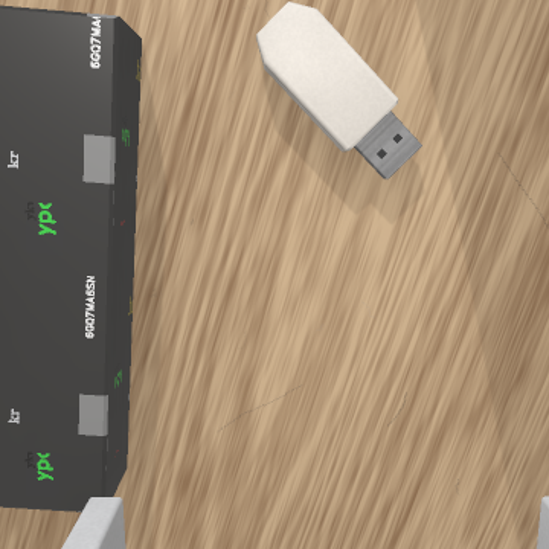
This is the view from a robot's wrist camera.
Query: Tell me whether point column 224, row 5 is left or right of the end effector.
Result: left
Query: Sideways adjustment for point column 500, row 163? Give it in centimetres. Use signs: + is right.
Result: 4.7
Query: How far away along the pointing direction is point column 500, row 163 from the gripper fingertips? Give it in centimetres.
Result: 4.5
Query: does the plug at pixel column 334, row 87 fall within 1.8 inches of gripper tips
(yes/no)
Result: no
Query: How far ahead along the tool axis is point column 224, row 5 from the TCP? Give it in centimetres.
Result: 4.4
